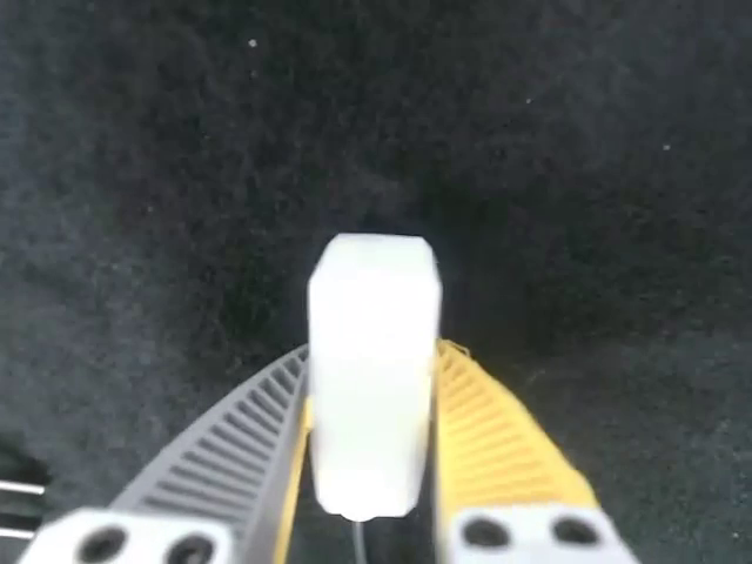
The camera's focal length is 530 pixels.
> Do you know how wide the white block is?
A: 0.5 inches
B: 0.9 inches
B
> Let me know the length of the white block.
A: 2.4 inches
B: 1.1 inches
A
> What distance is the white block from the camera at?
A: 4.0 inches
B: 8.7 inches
A
